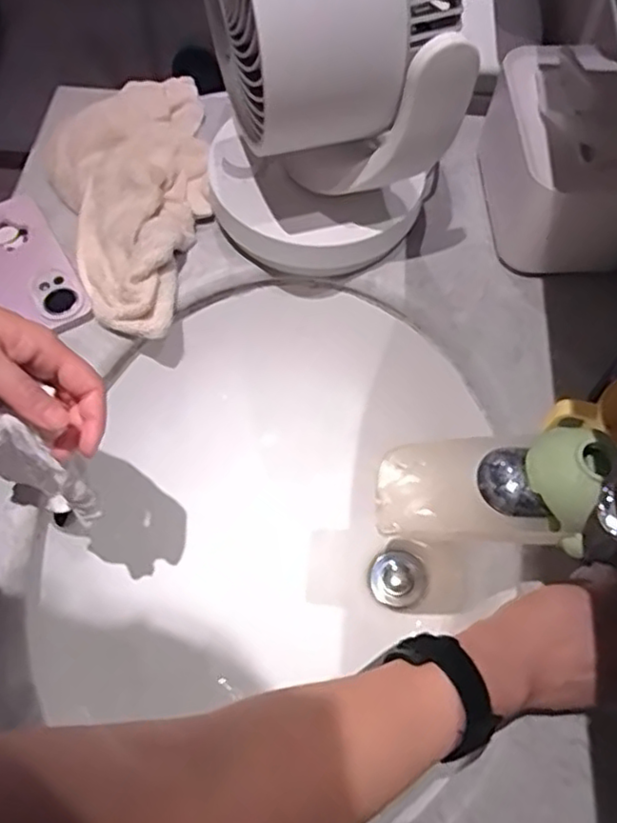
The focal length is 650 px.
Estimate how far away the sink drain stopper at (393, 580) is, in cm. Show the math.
Endpoints: (397, 549), (397, 610)
Actual size: about 6.0 cm
Apparent size = 610 - 549 = 61 px
Depth = focal length * actual size / apparent size = 650 * 6.0 / 61 = 63.9 cm
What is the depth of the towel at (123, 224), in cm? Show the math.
Endpoints: (126, 84), (155, 339)
Actual size: about 24.7 cm
Apparent size = sqrt((155 - 126)^2 + (339 - 84)^2) = 257 px
Depth = focal length * actual size / apparent size = 650 * 24.7 / 257 = 62.5 cm
